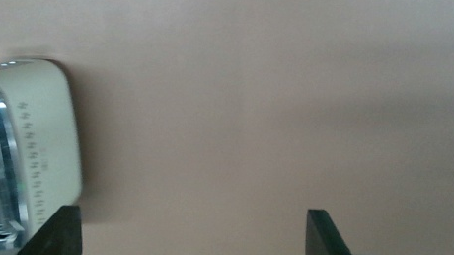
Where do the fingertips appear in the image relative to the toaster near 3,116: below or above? below
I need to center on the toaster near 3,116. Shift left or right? left
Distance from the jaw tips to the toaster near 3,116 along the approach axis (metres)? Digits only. 0.288
